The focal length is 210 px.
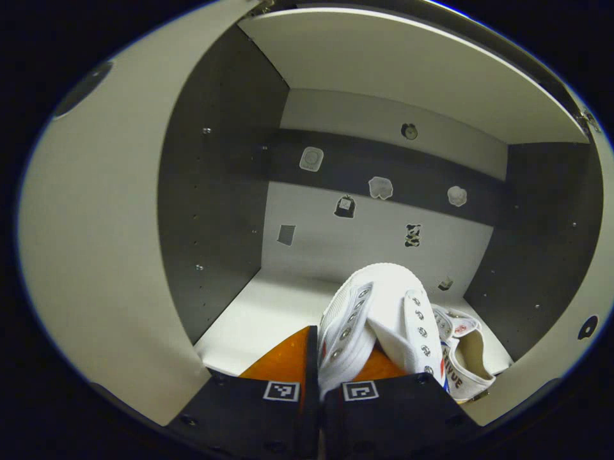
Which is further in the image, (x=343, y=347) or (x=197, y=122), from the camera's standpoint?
(x=197, y=122)

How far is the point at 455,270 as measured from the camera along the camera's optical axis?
1.204ft

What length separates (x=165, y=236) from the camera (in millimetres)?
148

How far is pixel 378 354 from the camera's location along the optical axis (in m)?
0.088

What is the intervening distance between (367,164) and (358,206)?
9.0cm

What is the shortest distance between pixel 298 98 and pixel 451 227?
1.397 feet

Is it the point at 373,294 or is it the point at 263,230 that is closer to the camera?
the point at 373,294

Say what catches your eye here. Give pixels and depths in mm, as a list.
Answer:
- white shelf (261, 316): 291 mm

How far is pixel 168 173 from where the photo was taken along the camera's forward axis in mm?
134

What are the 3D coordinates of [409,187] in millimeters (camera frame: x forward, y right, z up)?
(339, 188, 91)

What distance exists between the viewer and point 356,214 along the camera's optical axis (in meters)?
0.377

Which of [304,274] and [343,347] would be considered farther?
[304,274]

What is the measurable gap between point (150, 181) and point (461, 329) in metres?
0.351

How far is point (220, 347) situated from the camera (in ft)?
0.683

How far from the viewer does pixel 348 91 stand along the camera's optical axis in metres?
0.297

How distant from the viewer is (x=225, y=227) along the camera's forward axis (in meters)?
0.260

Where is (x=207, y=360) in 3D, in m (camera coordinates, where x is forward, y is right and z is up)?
(0.179, -0.126, -0.179)

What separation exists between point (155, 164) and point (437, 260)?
0.483 metres
